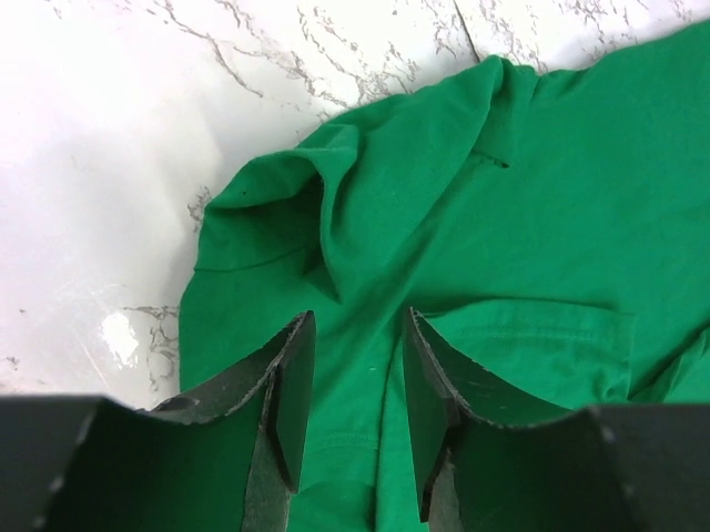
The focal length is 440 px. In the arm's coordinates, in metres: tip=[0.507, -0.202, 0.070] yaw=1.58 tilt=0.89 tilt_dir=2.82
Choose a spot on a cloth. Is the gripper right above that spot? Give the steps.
Cloth: pixel (514, 204)
Spot straight below the gripper: (319, 305)
Offset right in the image: about 0.111 m
Offset up in the image: about 0.048 m
Image right, in the arm's axes = (cos(yaw), sin(yaw)) = (cos(1.58), sin(1.58)) = (-0.009, 1.000)
Image up, in the arm's axes = (-sin(yaw), cos(yaw)) = (-1.000, -0.009)
Move = offset right * image right + offset up * image up = 0.111 * (-0.009, 1.000) + 0.048 * (-1.000, -0.009) = (-0.049, 0.111) m
New position = tip + move = (0.507, -0.202) + (-0.049, 0.111) = (0.458, -0.091) m
Distance to move = sqrt((-0.049)^2 + 0.111^2) = 0.121 m
Lined up (within 0.02 m)? 0.121 >= 0.02, so no
